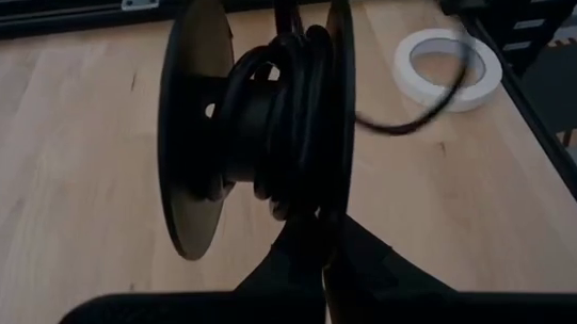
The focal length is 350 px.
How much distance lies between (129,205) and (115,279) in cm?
6.9

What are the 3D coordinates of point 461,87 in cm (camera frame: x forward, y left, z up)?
(38.3, -19.4, 8.3)

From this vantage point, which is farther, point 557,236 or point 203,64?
point 557,236

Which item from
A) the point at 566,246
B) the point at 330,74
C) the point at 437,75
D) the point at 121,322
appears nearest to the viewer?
the point at 121,322

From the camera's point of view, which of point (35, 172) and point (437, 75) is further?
point (437, 75)

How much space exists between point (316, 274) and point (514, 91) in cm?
41.3

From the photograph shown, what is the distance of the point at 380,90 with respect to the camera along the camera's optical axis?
0.39 meters

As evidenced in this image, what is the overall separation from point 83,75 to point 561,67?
1.75 meters

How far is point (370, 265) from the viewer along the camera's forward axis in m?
0.07

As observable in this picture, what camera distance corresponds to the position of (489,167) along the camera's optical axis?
0.33 metres

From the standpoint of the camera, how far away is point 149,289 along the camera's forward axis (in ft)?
0.93

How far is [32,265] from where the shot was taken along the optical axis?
298mm

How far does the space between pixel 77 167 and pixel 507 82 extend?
47.6 cm

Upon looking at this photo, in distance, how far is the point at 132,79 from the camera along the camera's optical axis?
416mm

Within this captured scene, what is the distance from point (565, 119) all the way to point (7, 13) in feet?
5.42

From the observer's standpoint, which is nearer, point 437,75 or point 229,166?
point 229,166

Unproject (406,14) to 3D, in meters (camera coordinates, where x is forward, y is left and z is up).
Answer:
(0.459, -0.159, 0.198)

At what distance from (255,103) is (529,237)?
0.992 feet

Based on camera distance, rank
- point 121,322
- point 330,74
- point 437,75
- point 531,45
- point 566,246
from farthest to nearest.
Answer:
point 531,45
point 437,75
point 566,246
point 330,74
point 121,322

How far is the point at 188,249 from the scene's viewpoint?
0.10 metres

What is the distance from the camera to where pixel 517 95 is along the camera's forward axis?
37.7 cm

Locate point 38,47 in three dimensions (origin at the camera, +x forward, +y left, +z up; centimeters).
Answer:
(45.6, 33.3, 15.3)

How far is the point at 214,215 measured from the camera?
12.1 centimetres
